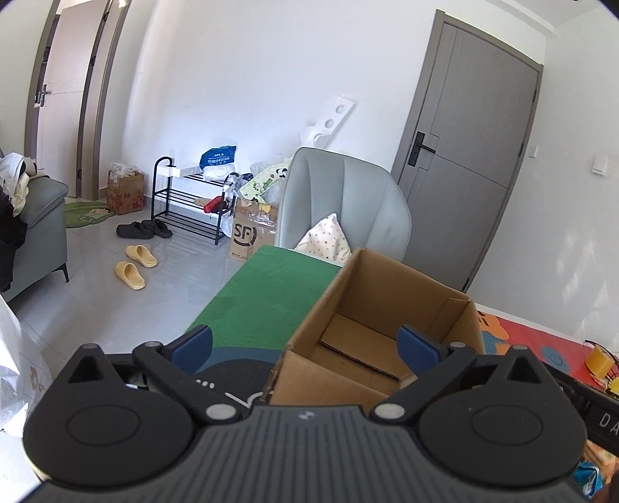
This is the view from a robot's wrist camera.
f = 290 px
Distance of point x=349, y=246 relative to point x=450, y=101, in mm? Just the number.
1354
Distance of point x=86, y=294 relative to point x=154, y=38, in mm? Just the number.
2053
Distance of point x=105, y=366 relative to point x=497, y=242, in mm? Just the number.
2123
